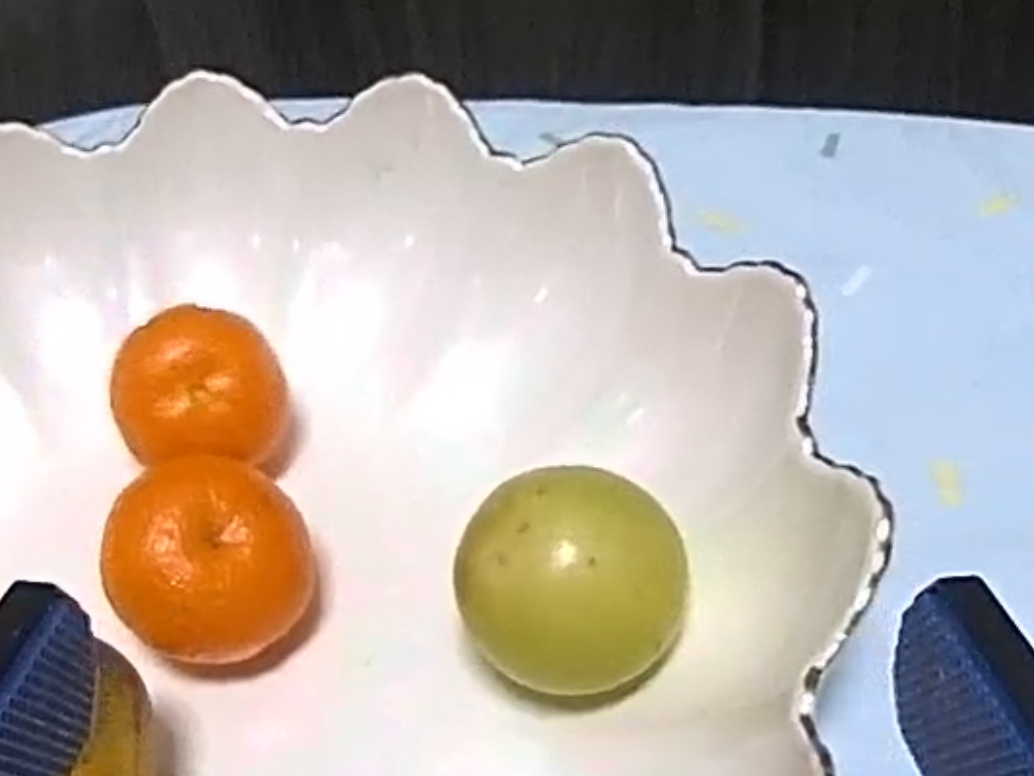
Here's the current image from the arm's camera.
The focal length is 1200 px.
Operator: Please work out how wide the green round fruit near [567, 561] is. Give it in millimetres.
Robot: Around 46 millimetres across.
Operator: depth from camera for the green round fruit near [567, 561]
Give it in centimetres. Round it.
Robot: Maybe 23 centimetres.
